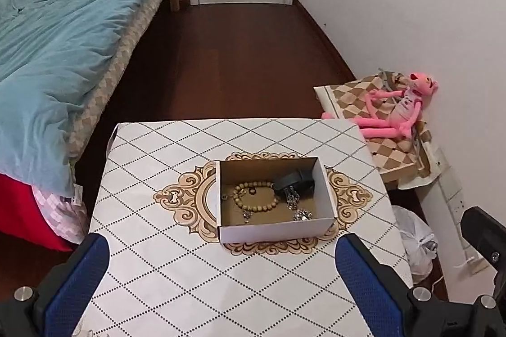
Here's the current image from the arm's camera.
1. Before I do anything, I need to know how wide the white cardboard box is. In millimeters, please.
Around 139 mm.
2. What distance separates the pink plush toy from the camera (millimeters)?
Around 752 mm.
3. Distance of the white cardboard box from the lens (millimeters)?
Around 483 mm.
